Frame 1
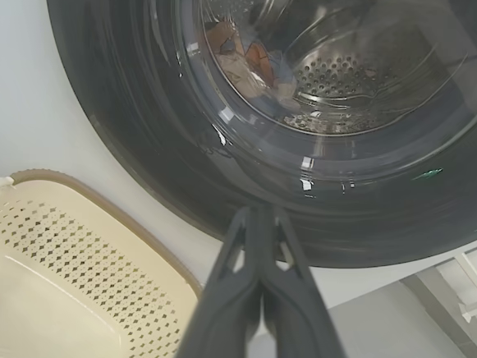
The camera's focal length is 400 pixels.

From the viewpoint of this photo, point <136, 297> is 53.6 cm away.
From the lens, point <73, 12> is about 32.8 cm away.
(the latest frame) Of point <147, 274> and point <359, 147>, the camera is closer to point <359, 147>.
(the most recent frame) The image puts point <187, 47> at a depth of 37.9 cm.
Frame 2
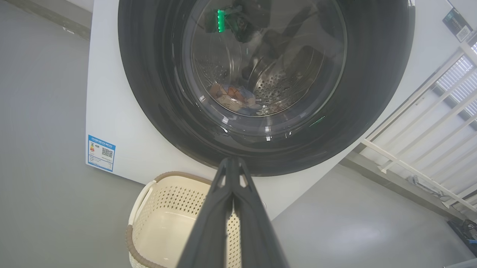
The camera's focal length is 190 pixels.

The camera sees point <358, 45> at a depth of 30.1 cm.
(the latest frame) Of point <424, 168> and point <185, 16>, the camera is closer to point <185, 16>.
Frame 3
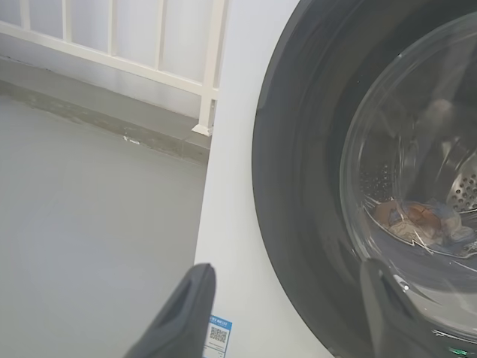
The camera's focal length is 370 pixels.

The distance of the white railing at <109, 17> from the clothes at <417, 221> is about 119.9 cm.
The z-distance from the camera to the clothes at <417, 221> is 48.5 cm.
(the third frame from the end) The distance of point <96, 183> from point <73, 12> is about 20.1 cm.
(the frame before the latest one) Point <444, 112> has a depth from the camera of 127.8 cm.
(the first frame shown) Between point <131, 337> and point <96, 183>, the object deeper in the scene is point <131, 337>.
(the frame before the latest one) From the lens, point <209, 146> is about 40.2 cm away.
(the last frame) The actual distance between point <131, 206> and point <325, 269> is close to 72.5 cm.
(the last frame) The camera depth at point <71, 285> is 74.2 cm.
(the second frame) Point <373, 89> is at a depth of 32.2 cm.
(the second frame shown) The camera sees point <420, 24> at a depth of 29.2 cm.
